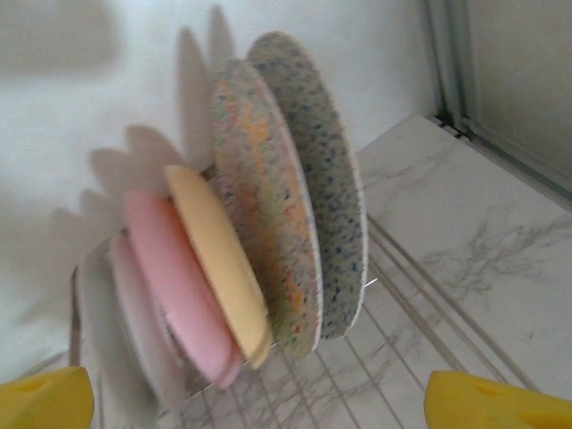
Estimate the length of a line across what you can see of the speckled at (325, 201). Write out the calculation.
Real size ≈ 19.9 cm
Opposite edges: (280, 32), (356, 318)
Apparent size = √((356 - 280)² + (318 - 32)²) = 296 px
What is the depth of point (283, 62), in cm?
25.9
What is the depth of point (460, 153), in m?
0.431
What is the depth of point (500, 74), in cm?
40.6
